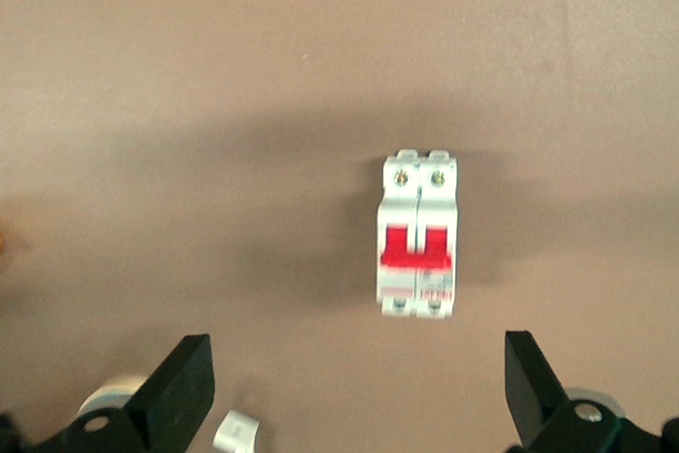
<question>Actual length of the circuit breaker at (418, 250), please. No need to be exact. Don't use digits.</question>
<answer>Eight centimetres</answer>
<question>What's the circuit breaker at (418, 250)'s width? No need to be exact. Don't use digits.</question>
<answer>Four centimetres</answer>
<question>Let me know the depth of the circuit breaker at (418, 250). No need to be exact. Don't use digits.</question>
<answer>Twenty-two centimetres</answer>
